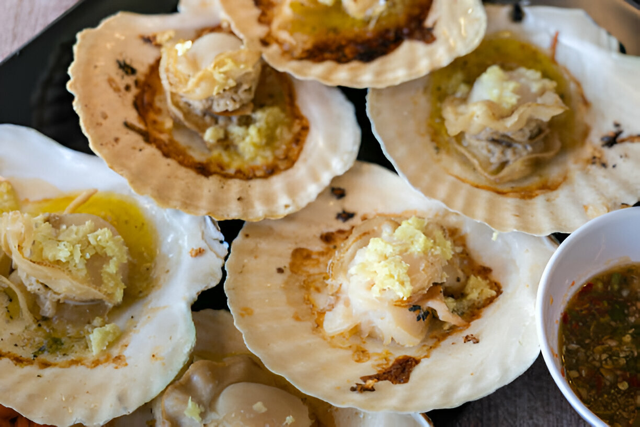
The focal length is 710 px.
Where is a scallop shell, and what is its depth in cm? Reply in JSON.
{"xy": [340, 367], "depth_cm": 22.5}
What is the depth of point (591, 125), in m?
0.256
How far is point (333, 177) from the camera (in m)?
0.257
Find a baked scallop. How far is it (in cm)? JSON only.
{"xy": [386, 298], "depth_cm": 22.5}
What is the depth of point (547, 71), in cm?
26.5
